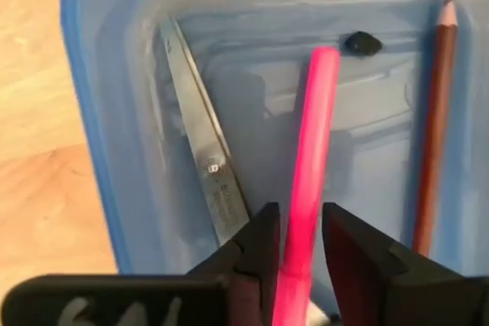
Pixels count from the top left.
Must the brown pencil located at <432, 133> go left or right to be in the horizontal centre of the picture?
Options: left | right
left
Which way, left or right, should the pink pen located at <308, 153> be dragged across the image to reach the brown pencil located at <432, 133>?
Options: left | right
right
